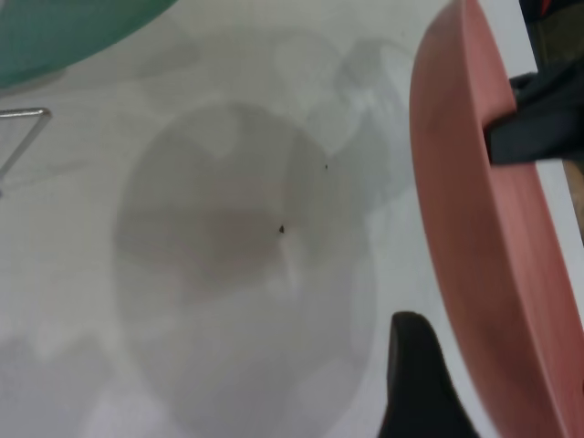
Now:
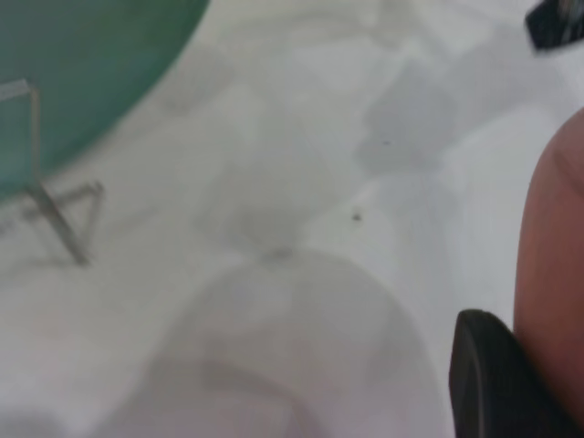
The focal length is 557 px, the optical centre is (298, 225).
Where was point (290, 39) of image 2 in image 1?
[261, 41]
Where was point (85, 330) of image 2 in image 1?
out of view
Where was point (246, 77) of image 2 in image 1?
[210, 64]
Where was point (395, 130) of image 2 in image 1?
[339, 157]
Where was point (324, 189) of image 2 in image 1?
[260, 194]
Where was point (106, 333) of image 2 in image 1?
out of view
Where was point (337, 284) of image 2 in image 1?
[251, 290]
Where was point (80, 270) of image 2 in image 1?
out of view
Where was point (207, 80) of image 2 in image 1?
[170, 55]
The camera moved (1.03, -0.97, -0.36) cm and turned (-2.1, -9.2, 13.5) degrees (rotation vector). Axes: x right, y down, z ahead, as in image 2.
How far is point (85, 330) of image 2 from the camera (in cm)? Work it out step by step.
Same point in image 1: out of view, so can't triangulate
Estimated depth ≈ 25.6 cm
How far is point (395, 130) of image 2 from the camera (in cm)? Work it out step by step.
Same point in image 1: (339, 157)
Lens distortion: small
Without the rotation = (339, 157) rotated by (2.1, 9.2, -13.5) degrees = (410, 116)
Shift in x = 410 - 395 = 15 px
Pixels from centre = 410 - 298 = 112 px
Depth = (focal length × move right - pixels from centre × move ahead) / shift = (557 × 1.03 - 112 × (-0.36)) / 15 = (573.71 - (-40.32)) / 15 = 614.03 / 15 = 40.9 cm
